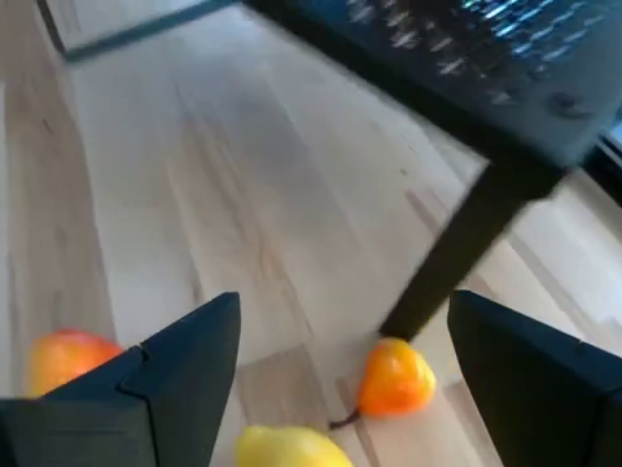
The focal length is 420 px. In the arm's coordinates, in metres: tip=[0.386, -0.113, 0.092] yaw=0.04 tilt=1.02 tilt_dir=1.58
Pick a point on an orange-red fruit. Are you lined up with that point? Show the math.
Orange-red fruit: pixel (69, 352)
Going straight down, the gripper lands at: (325, 413)
Offset right in the picture ~ -0.105 m
Offset up in the picture ~ 0.012 m
Picture right, in the arm's axes = (cos(yaw), sin(yaw)) = (cos(0.04), sin(0.04)) = (0.999, 0.040)
Picture up, in the arm's axes = (-sin(yaw), cos(yaw)) = (-0.040, 0.999)
Move = offset right * picture right + offset up * picture up = -0.105 * (0.999, 0.040) + 0.012 * (-0.040, 0.999) = (-0.105, 0.008) m
Target = tip + move = (0.386, -0.113) + (-0.105, 0.008) = (0.281, -0.105) m
Length of the move = sqrt((-0.105)**2 + 0.008**2) = 0.105 m
Lined up (within 0.02 m)? 0.105 >= 0.02, so no
